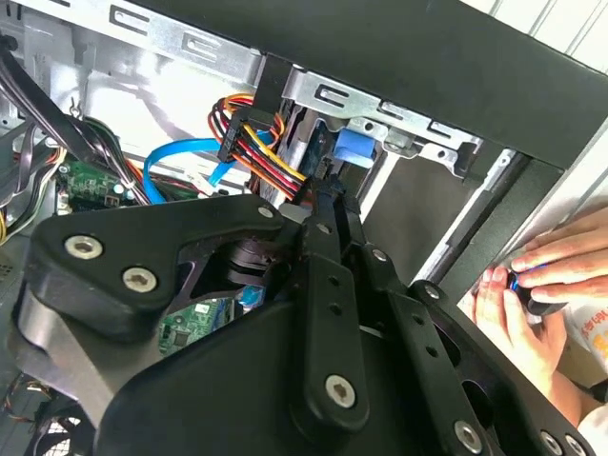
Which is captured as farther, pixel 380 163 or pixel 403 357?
pixel 380 163

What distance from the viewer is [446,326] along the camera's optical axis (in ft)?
0.353

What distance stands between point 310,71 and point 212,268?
0.243 ft

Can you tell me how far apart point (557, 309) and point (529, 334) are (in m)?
0.039

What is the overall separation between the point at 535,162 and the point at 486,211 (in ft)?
0.090

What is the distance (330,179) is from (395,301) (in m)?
0.078

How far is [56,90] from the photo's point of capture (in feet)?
0.738

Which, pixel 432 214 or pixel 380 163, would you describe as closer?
pixel 380 163

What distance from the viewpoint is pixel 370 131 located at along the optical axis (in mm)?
154

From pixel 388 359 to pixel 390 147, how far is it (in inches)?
3.97

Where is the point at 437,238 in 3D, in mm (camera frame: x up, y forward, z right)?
(-5, 186, 66)

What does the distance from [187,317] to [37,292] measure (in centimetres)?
35.6

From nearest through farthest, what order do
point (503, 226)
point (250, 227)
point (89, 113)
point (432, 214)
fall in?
point (250, 227) < point (503, 226) < point (432, 214) < point (89, 113)

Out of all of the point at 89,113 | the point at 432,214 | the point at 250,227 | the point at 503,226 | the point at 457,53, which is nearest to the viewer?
the point at 250,227

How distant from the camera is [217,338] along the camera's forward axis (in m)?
0.071

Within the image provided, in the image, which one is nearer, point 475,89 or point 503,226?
point 475,89

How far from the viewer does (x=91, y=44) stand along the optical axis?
0.699 ft

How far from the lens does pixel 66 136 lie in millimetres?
180

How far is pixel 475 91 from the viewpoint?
135 mm

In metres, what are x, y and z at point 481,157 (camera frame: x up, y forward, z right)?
(0.029, 0.154, 0.073)

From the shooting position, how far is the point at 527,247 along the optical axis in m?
0.401

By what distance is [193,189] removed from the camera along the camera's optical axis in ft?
0.929

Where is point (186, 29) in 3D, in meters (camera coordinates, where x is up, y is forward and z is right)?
(0.063, 0.118, -0.037)
